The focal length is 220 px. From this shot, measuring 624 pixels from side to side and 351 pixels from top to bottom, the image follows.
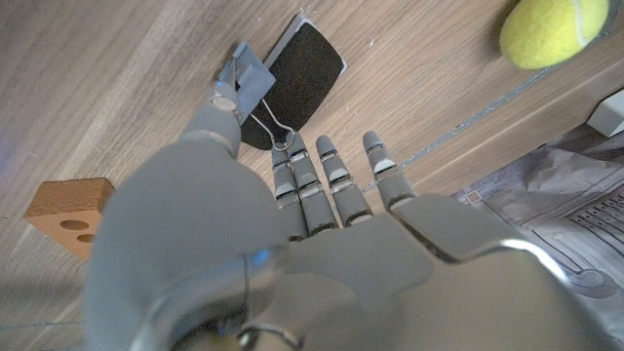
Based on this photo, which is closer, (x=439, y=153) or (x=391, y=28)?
(x=391, y=28)

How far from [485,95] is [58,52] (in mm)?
441

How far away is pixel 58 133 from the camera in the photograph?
0.184 metres

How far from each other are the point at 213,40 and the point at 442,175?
0.456 m

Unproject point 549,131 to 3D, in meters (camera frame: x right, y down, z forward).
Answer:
(0.483, -0.092, 0.433)

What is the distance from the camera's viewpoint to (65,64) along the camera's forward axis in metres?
0.152

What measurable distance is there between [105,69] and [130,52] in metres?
0.023

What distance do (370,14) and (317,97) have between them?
0.245 ft

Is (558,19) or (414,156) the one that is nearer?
(558,19)

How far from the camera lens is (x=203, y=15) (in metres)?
0.153

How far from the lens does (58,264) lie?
31.6 centimetres

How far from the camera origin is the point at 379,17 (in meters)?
0.186

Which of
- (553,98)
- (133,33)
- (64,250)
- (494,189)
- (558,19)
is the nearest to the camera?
(133,33)

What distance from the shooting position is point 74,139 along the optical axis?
191 mm

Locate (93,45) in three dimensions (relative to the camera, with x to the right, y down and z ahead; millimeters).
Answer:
(-146, -85, 148)

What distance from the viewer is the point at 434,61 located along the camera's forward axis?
0.773ft

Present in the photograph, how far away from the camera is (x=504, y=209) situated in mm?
485
